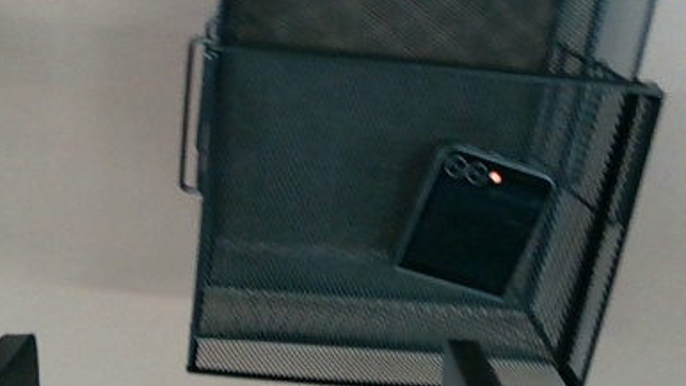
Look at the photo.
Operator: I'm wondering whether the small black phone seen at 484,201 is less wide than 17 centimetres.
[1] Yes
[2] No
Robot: 1
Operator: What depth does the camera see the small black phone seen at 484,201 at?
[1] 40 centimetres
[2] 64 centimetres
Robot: 1
